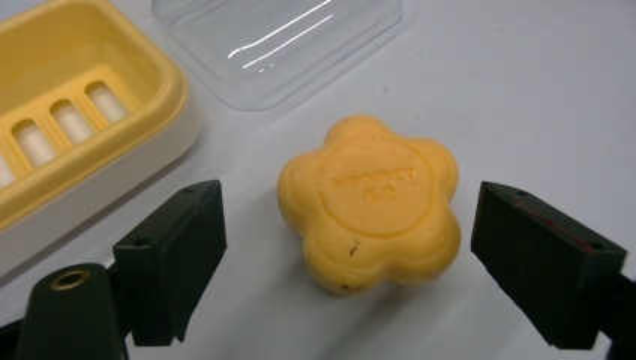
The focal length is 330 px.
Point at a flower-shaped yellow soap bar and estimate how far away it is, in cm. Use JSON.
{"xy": [371, 215], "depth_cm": 10.1}
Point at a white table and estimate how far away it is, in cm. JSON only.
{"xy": [525, 90], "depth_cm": 17.0}
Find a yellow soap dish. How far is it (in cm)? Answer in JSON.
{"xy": [83, 105], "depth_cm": 15.5}
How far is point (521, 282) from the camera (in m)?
0.08
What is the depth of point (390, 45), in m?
0.19
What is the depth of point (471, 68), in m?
0.18
